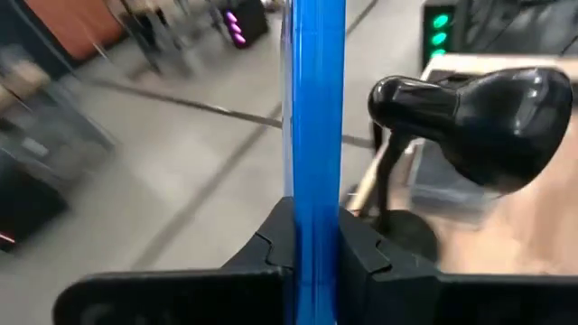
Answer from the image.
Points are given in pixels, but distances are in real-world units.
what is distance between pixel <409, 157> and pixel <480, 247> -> 22.2 cm
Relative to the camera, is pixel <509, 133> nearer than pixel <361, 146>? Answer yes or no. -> yes
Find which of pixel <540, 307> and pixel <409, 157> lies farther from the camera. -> pixel <409, 157>
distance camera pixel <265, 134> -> 228.4 cm
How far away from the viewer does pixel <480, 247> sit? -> 47.7 cm
